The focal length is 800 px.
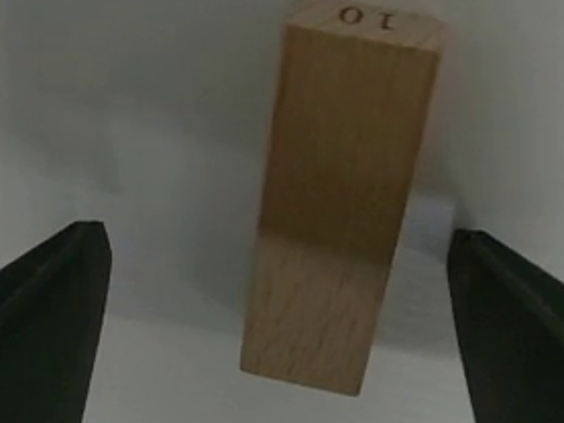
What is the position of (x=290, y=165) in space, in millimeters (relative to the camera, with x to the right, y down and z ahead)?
(1, -8, 134)

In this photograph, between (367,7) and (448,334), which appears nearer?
(367,7)

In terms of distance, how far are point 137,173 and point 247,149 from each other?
23 mm

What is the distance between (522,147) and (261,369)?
6.6 cm

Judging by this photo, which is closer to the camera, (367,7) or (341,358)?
(367,7)

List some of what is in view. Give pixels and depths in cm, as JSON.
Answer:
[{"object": "pale tan bar", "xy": [345, 202], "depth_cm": 13.6}]

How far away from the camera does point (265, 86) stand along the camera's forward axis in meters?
0.140

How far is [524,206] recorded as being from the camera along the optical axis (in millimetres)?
144

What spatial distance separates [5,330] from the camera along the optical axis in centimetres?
9.5

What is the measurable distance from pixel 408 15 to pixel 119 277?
0.276ft

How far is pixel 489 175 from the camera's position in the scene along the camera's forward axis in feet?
0.465

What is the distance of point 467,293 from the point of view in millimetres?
134

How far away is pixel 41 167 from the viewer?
159 millimetres

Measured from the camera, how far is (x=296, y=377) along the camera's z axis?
160mm

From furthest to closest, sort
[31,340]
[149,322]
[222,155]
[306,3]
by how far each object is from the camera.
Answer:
[149,322] > [222,155] > [306,3] > [31,340]

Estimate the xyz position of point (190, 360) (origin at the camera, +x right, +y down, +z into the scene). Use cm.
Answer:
(-2.0, 3.3, 18.1)

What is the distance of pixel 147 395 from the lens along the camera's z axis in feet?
0.623
